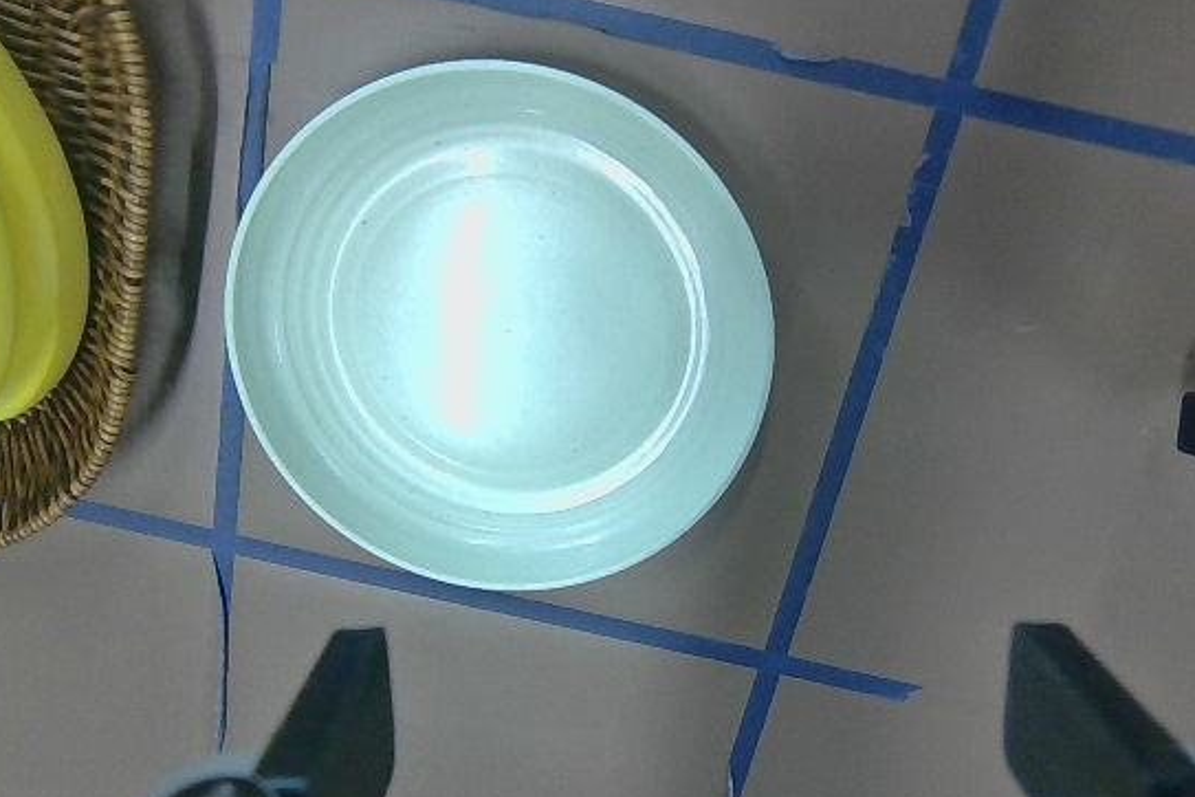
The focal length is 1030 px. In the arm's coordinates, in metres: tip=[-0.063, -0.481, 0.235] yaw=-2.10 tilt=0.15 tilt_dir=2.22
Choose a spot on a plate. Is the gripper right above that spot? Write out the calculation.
Plate: at (500, 302)
Spot straight below the gripper: (702, 297)
Offset right in the image: about -0.076 m
Offset up in the image: about -0.004 m
Image right, in the arm's axes = (cos(yaw), sin(yaw)) = (cos(-2.10), sin(-2.10)) = (-0.505, -0.863)
Image up, in the arm's axes = (-sin(yaw), cos(yaw)) = (0.863, -0.505)
Move = offset right * image right + offset up * image up = -0.076 * (-0.505, -0.863) + (-0.004) * (0.863, -0.505) = (0.035, 0.068) m
Goal = tip + move = (-0.063, -0.481) + (0.035, 0.068) = (-0.028, -0.413) m
Distance to move = sqrt(0.035^2 + 0.068^2) = 0.076 m
Lined up (within 0.02 m)? 0.076 >= 0.02, so no
